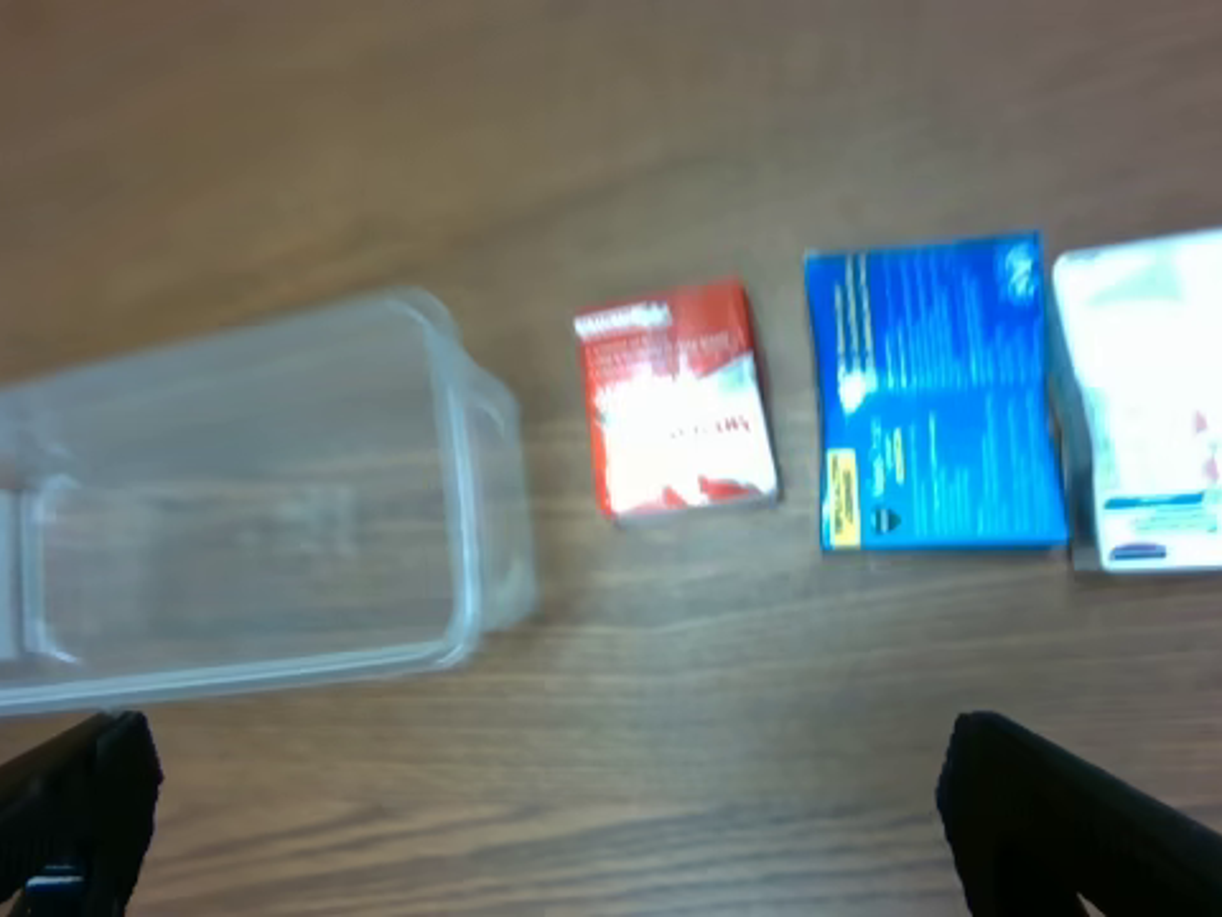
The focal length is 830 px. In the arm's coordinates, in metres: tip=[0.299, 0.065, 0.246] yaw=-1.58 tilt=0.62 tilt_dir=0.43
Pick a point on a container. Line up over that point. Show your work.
Container: pixel (207, 518)
Where the gripper would land: (725, 618)
Offset right in the image ≈ -0.260 m
Offset up in the image ≈ 0.044 m
Image right, in the arm's axes = (cos(yaw), sin(yaw)) = (cos(-1.58), sin(-1.58)) = (-0.009, -1.000)
Image up, in the arm's axes = (-sin(yaw), cos(yaw)) = (1.000, -0.009)
Move = offset right × image right + offset up × image up = -0.260 × (-0.009, -1.000) + 0.044 × (1.000, -0.009) = (0.046, 0.260) m
Goal = tip + move = (0.299, 0.065) + (0.046, 0.260) = (0.345, 0.325) m
Length of the move = √(0.046² + 0.260²) = 0.264 m
Already lined up (within 0.02 m)? 0.264 ≥ 0.02, so no
